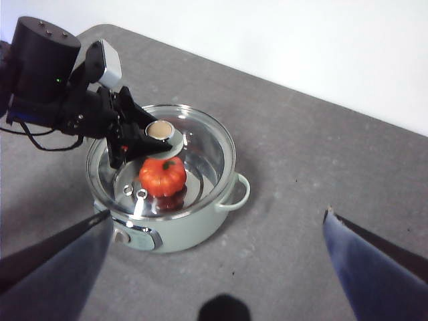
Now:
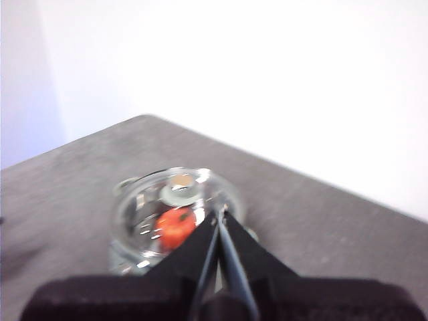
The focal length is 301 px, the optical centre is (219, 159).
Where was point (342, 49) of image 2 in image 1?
out of view
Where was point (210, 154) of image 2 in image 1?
[186, 74]
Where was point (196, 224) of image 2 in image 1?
[184, 168]
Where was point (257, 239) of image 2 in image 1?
[248, 172]
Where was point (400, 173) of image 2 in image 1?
[397, 83]
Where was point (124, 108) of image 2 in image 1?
[73, 18]
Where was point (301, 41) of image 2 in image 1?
out of view
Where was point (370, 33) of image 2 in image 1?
out of view
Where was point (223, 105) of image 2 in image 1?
[194, 9]
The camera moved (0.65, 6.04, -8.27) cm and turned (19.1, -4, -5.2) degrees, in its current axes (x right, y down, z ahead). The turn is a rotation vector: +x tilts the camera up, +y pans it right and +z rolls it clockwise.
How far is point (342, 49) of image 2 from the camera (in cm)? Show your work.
Same point in image 1: out of view, so can't triangulate
Estimated depth ~ 70.5 cm
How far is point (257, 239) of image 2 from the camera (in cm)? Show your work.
Same point in image 1: (248, 172)
Lens distortion: small
With the camera's turn undone = (248, 172) rotated by (-19.1, 4, 5.2) degrees = (266, 283)
Parallax in y = 283 - 239 = 44 px
Pixels from centre = 283 - 159 = 124 px
Depth = (focal length * move down - pixels from centre * move ahead) / parallax = (301 * 6.04 - 124 * (-8.27)) / 44 = (1818.04 - (-1025.48)) / 44 = 2843.52 / 44 = 64.6 cm
